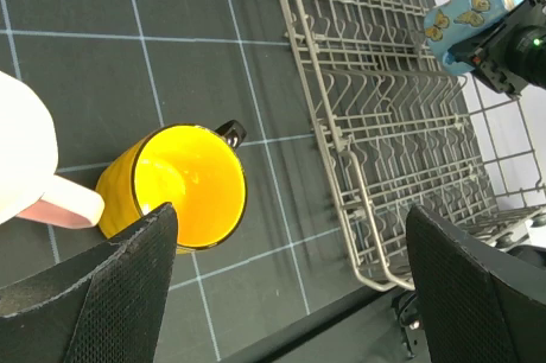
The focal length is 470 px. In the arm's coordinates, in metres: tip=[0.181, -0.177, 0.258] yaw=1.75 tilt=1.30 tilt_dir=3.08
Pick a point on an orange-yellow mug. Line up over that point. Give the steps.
Orange-yellow mug: at (188, 185)
Spot straight below the gripper: (65, 275)
Gap right in the image ~ 0.078 m
Gap up in the image ~ 0.076 m
Image right, in the arm's axes = (cos(yaw), sin(yaw)) = (cos(1.75), sin(1.75)) = (-0.178, 0.984)
Image up, in the arm's axes = (-sin(yaw), cos(yaw)) = (-0.984, -0.178)
Move = gap right * image right + gap up * image up = 0.078 * (-0.178, 0.984) + 0.076 * (-0.984, -0.178) = (-0.089, 0.063) m
Goal = tip + move = (0.181, -0.177) + (-0.089, 0.063) = (0.092, -0.114) m
Length of the move = sqrt((-0.089)**2 + 0.063**2) = 0.109 m
Lined up before the move (within 0.02 m)? 0.109 >= 0.02, so no
